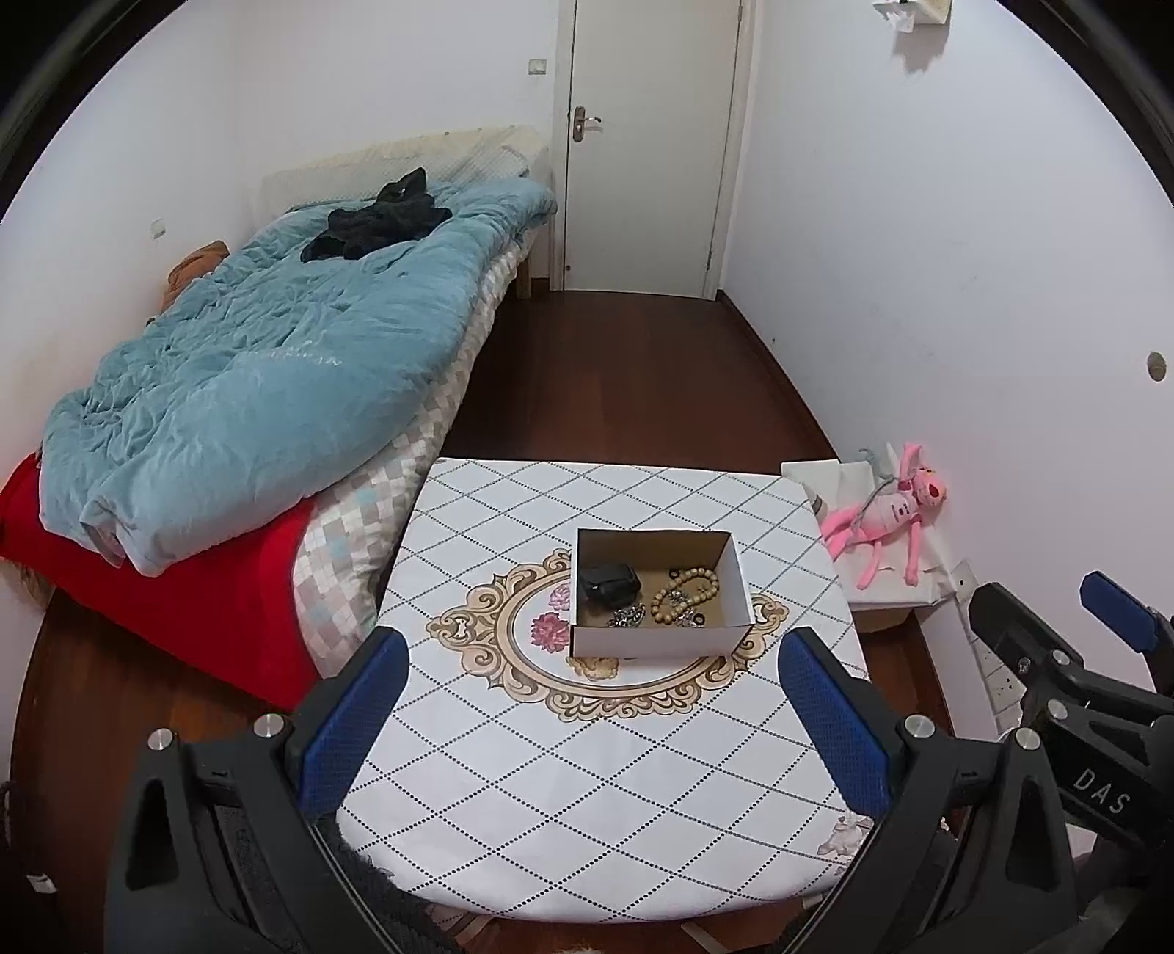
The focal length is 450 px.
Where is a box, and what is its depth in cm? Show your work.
Location: (650, 551)
Endpoints: (661, 658), (663, 530)
Size in pixels = √((663 − 661)² + (658 − 530)²) = 128 px
True size ≈ 13.8 cm
Distance from the camera = focal length × true size ÷ size in pixels = 450 × 13.8 ÷ 128 = 48.5 cm
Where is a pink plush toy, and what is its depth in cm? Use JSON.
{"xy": [919, 494], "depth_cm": 80.6}
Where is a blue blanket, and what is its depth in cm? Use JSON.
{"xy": [279, 372], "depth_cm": 49.2}
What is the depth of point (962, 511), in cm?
73.5
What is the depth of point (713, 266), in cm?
217.6
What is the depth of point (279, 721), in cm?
6.4
